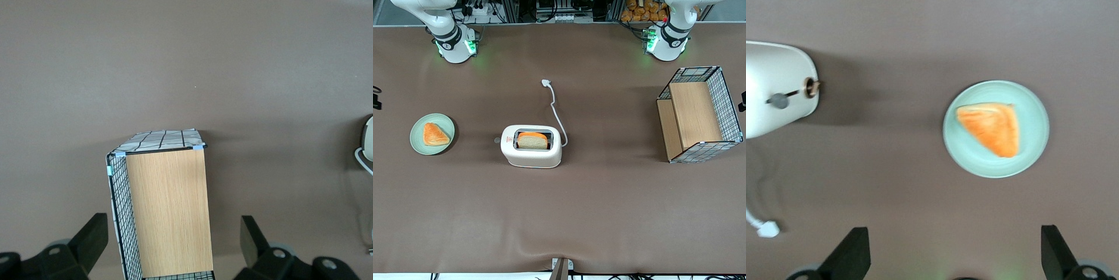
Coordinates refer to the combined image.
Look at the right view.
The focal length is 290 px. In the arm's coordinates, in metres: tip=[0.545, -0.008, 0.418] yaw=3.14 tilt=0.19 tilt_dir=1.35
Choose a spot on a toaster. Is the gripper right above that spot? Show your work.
Toaster: at (761, 88)
Spot straight below the gripper: (980, 83)
Gap right in the picture ≈ -0.312 m
Gap up in the picture ≈ 0.023 m
Picture right, in the arm's axes = (cos(yaw), sin(yaw)) = (cos(3.14), sin(3.14)) = (-1.000, 0.002)
Picture up, in the arm's axes = (-sin(yaw), cos(yaw)) = (-0.002, -1.000)
Move = gap right * picture right + gap up * picture up = -0.312 * (-1.000, 0.002) + 0.023 * (-0.002, -1.000) = (0.312, -0.024) m
Goal = tip + move = (0.545, -0.008) + (0.312, -0.024) = (0.857, -0.032) m
Distance to move = sqrt(0.312^2 + (-0.024)^2) = 0.313 m
Lined up (within 0.02 m)? 0.313 >= 0.02, so no
